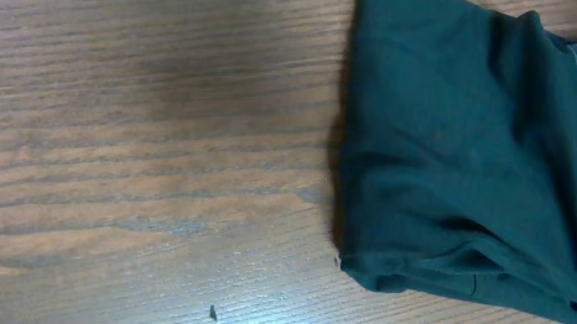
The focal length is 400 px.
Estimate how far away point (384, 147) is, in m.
0.236
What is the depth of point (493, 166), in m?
0.244
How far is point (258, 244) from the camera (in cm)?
24.6
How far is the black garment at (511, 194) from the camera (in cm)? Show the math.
True size ≈ 16.9 cm
Edges: (488, 302), (546, 33)
Apparent size = sqrt((546 - 488)^2 + (302 - 33)^2) = 275 px
Distance = focal length * true size / apparent size = 400 * 16.9 / 275 = 24.6 cm
